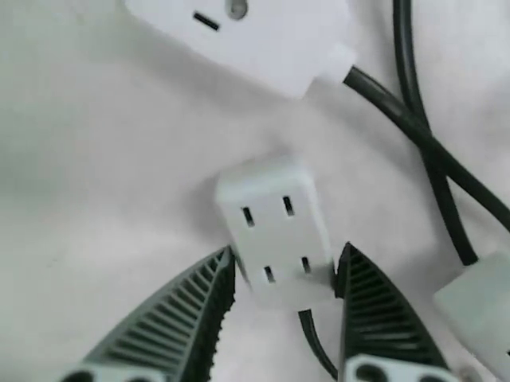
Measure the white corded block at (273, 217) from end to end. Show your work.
True span ≈ 5.4 cm
Endpoints: (254, 161), (306, 308)
Span in pixels = √((306 - 254)² + (308 - 161)²) = 156 px
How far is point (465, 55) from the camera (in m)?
0.113
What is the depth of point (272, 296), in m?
0.124
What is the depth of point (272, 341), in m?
0.157
